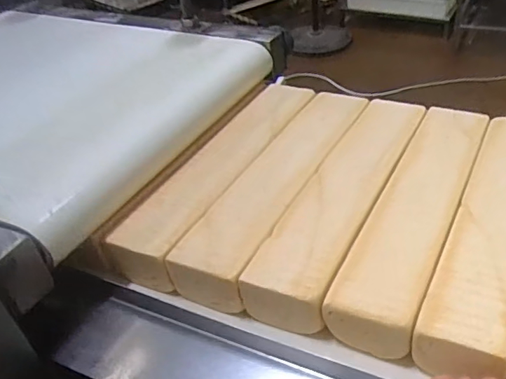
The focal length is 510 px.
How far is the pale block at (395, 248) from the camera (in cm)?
54.4
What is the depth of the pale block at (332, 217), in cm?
56.9
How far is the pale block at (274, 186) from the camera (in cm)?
59.7
